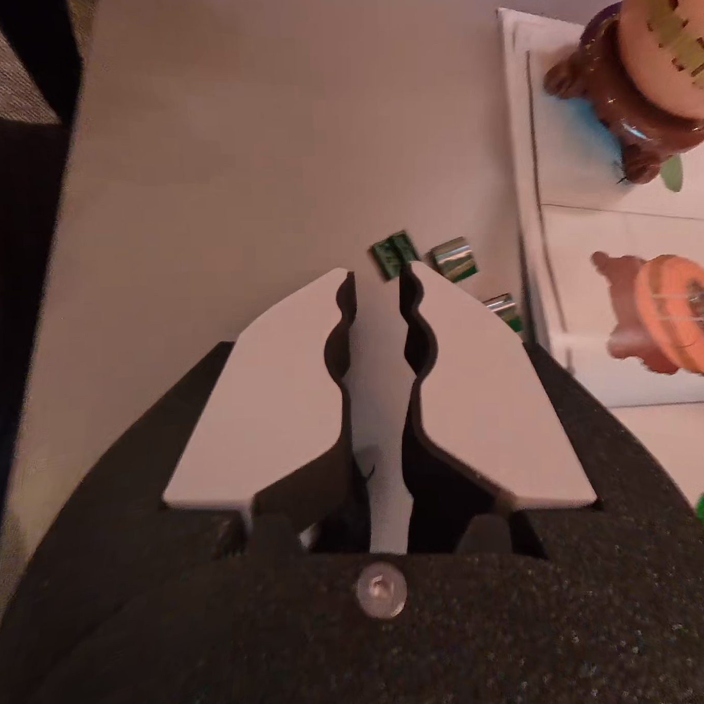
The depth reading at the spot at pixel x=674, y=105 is 148 mm.
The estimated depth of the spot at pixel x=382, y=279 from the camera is 167 mm.
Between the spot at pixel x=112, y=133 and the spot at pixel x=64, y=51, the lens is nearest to the spot at pixel x=112, y=133.
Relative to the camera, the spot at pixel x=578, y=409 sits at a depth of 76 mm.
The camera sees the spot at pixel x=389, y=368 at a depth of 165 mm.
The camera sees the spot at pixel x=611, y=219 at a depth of 184 mm.
